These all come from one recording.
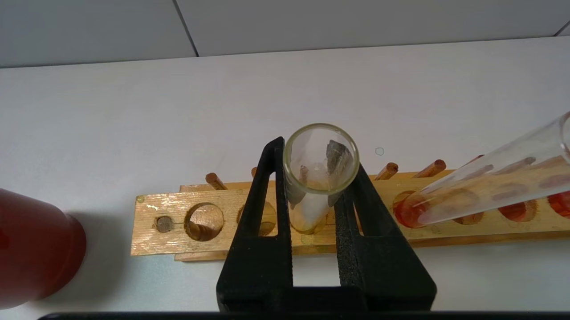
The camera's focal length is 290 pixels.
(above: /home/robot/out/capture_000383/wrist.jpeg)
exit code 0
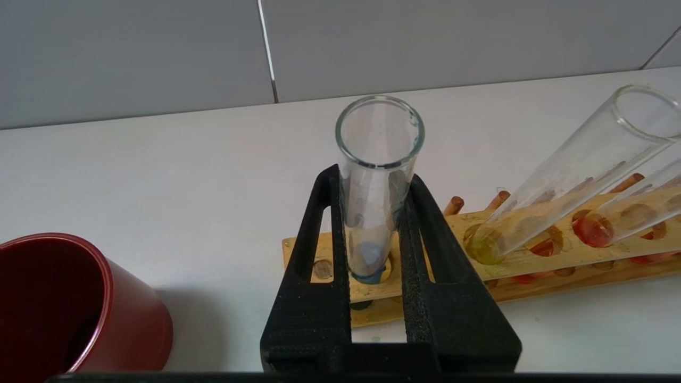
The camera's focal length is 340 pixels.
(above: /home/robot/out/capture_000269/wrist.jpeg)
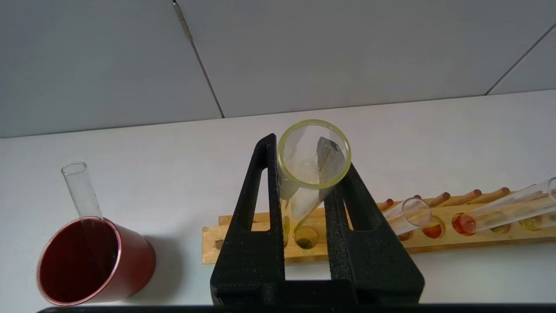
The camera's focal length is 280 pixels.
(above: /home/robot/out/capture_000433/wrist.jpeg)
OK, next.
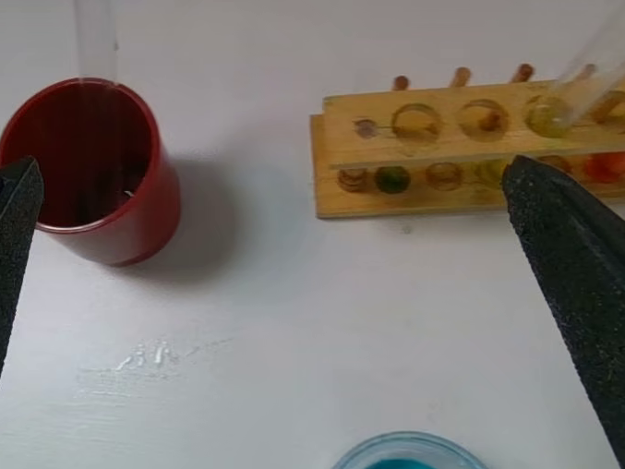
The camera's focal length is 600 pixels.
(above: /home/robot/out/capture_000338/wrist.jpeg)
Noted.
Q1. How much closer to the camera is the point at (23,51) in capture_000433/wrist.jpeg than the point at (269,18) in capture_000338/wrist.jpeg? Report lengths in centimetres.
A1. 10.5 cm

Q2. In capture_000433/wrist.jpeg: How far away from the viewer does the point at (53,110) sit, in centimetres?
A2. 39.7 cm

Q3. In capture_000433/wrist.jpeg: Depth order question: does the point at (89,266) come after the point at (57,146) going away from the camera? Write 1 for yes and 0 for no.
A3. 0

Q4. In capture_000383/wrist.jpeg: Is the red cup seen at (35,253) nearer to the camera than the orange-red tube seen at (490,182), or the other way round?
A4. The orange-red tube

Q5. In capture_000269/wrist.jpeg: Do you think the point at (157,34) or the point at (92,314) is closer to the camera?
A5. The point at (92,314)

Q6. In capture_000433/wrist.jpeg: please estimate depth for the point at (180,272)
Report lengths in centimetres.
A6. 34.6 cm

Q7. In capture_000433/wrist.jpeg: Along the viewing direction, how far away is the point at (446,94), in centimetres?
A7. 42.5 cm

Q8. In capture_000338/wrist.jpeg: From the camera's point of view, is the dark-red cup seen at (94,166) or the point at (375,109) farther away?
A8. The dark-red cup seen at (94,166)

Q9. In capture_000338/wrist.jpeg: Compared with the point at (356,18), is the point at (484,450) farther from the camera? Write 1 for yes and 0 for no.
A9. 0

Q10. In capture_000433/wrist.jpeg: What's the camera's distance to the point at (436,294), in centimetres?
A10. 31.6 cm

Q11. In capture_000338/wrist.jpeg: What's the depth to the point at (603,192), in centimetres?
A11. 36.1 cm

